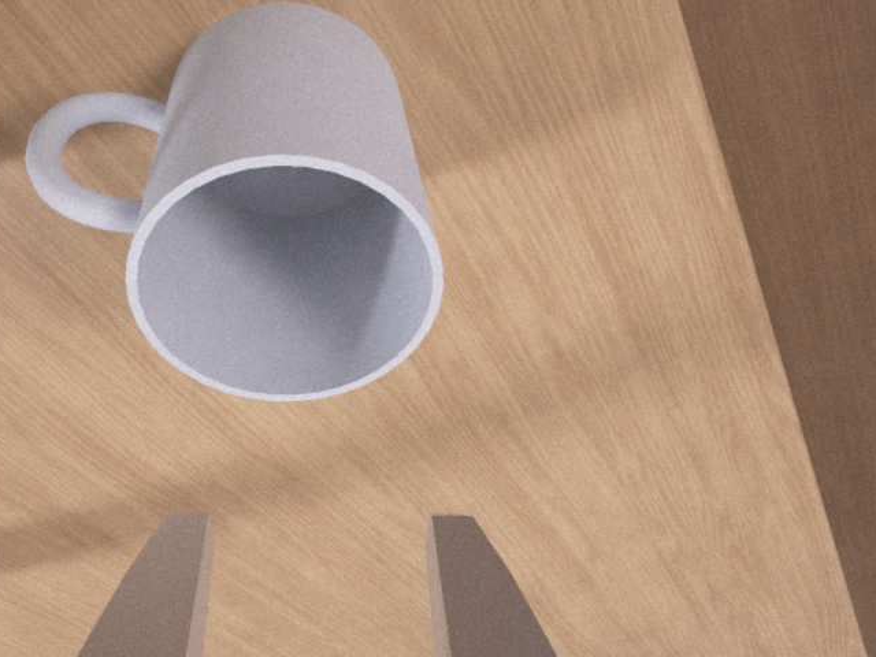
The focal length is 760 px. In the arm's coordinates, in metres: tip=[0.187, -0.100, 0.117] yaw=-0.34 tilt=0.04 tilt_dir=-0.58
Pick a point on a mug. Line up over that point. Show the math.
Mug: pixel (270, 237)
Going straight down, the gripper lands at: (301, 37)
Error right in the image ≈ -0.013 m
Error up in the image ≈ -0.076 m
Image right, in the arm's axes = (cos(yaw), sin(yaw)) = (cos(-0.34), sin(-0.34)) = (0.943, -0.333)
Image up, in the arm's axes = (-sin(yaw), cos(yaw)) = (0.333, 0.943)
Move = error right × image right + error up × image up = -0.013 × (0.943, -0.333) + (-0.076) × (0.333, 0.943) = (-0.038, -0.067) m
New position = tip + move = (0.187, -0.100) + (-0.038, -0.067) = (0.149, -0.167) m
Distance to move = √((-0.038)² + (-0.067)²) = 0.077 m
Lined up before moving (within 0.02 m)? 0.077 ≥ 0.02, so no
